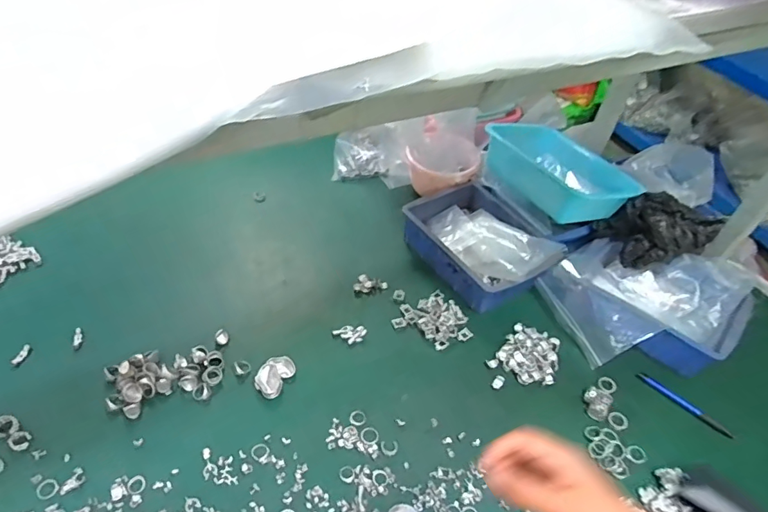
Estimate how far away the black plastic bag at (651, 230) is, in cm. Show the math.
Opposite edges: (593, 237), (726, 220)
Actual size ≈ 22.7 cm
Size in pixels = √((726 - 593)² + (237 - 220)²) = 134 px
Focal length ≈ 480 px
Distance from the camera = focal length · actual size / size in pixels = 480 · 22.7 / 134 = 81.3 cm
